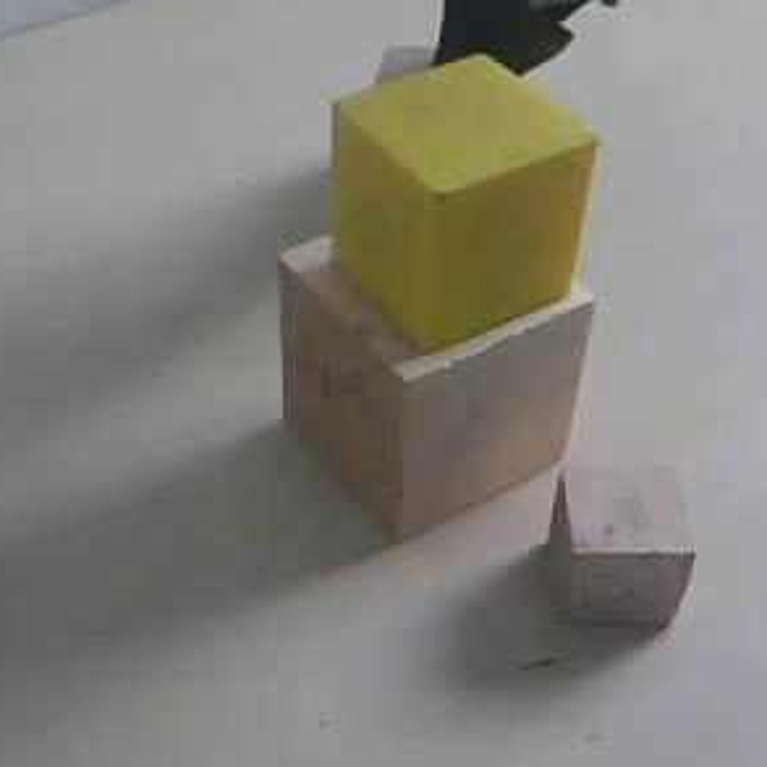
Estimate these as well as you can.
1. If the image were flipped left-to-right, on which side of the small cube at (619,543) would the yellow cube at (462,174) be, right or left?
Options: left | right
right
2. Which side of the small cube at (619,543), left or right as the camera sees it, would you poke so that it slides closer to the large pale wooden cube at (428,435)?
Options: right | left
right
3. A scan reads the image's pixels row by row starting from the bottom. Which does it reach first, the yellow cube at (462,174) or the large pale wooden cube at (428,435)?
Options: the yellow cube | the large pale wooden cube
the large pale wooden cube
